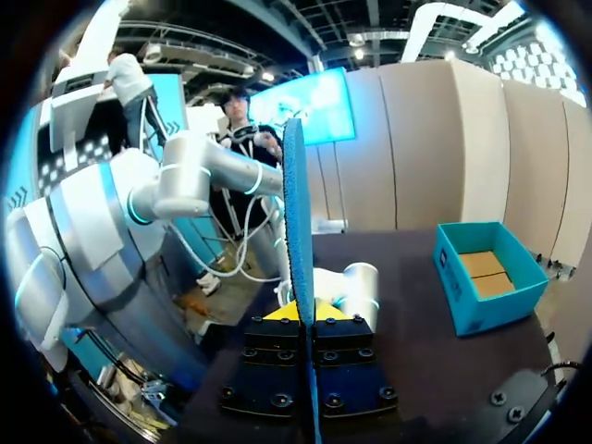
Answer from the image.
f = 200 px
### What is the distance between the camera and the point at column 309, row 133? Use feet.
5.1 feet

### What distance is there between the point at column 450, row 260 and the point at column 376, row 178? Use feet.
4.9 feet

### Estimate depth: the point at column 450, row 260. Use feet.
1.5 feet

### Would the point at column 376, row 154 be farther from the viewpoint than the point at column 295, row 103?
Yes

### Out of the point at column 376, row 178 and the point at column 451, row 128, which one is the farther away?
The point at column 376, row 178

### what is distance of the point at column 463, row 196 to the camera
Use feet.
4.0 feet

